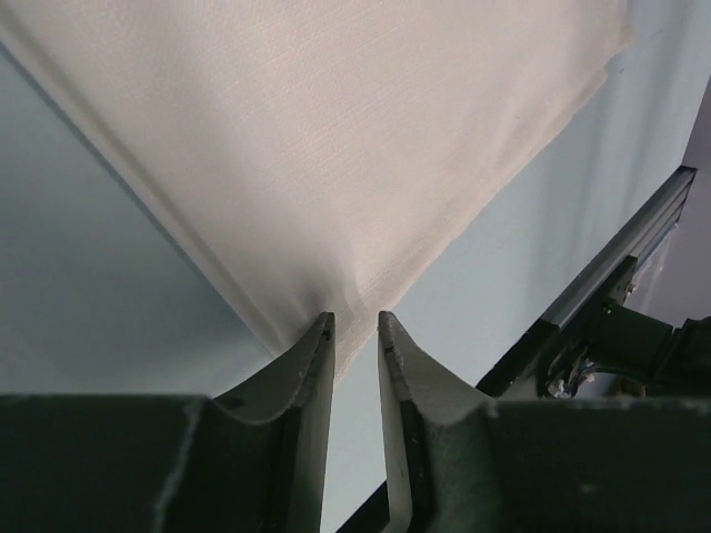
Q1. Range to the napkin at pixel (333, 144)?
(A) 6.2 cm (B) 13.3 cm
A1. B

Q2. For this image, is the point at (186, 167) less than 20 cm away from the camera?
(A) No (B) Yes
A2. B

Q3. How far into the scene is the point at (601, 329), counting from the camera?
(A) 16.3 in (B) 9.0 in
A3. A

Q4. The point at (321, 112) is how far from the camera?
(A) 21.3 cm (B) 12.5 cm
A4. B

